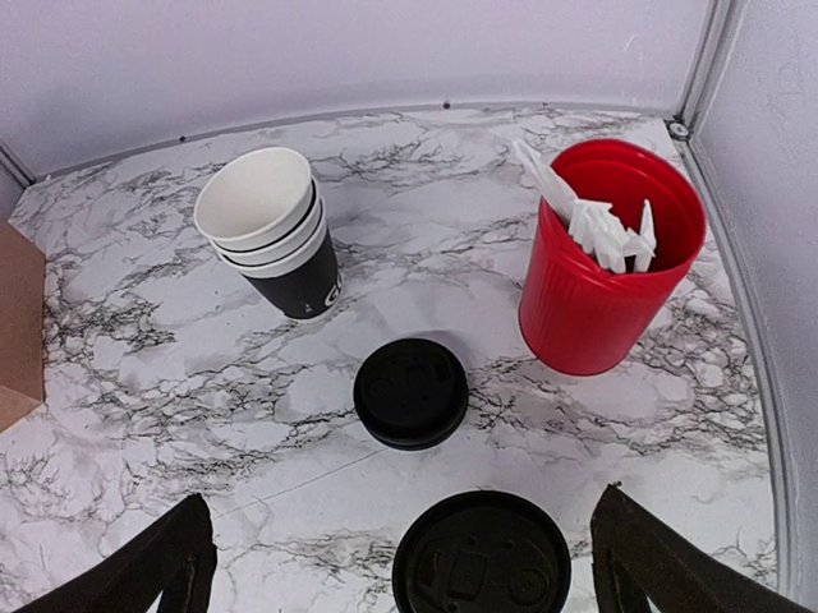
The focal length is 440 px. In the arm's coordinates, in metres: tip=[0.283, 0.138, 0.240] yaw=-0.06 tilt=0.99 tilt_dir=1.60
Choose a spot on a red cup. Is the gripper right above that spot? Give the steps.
Red cup: at (583, 313)
Where the gripper would land: (433, 530)
Offset right in the image ≈ 0.096 m
Offset up in the image ≈ 0.118 m
Image right, in the arm's axes = (cos(yaw), sin(yaw)) = (cos(-0.06), sin(-0.06)) = (0.998, -0.060)
Image up, in the arm's axes = (-sin(yaw), cos(yaw)) = (0.060, 0.998)
Move = offset right * image right + offset up * image up = 0.096 * (0.998, -0.060) + 0.118 * (0.060, 0.998) = (0.103, 0.112) m
Goal = tip + move = (0.283, 0.138) + (0.103, 0.112) = (0.386, 0.250) m
Distance to move = sqrt(0.103^2 + 0.112^2) = 0.152 m
Lined up (within 0.02 m)? 0.152 >= 0.02, so no
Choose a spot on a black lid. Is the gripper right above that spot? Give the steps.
Black lid: at (483, 552)
Where the gripper would land: (433, 530)
Offset right in the image ≈ 0.023 m
Offset up in the image ≈ -0.013 m
Image right, in the arm's axes = (cos(yaw), sin(yaw)) = (cos(-0.06), sin(-0.06)) = (0.998, -0.060)
Image up, in the arm's axes = (-sin(yaw), cos(yaw)) = (0.060, 0.998)
Move = offset right * image right + offset up * image up = 0.023 * (0.998, -0.060) + (-0.013) * (0.060, 0.998) = (0.022, -0.014) m
Goal = tip + move = (0.283, 0.138) + (0.022, -0.014) = (0.305, 0.124) m
Distance to move = sqrt(0.022^2 + (-0.014)^2) = 0.026 m
Lined up (within 0.02 m)? 0.026 >= 0.02, so no
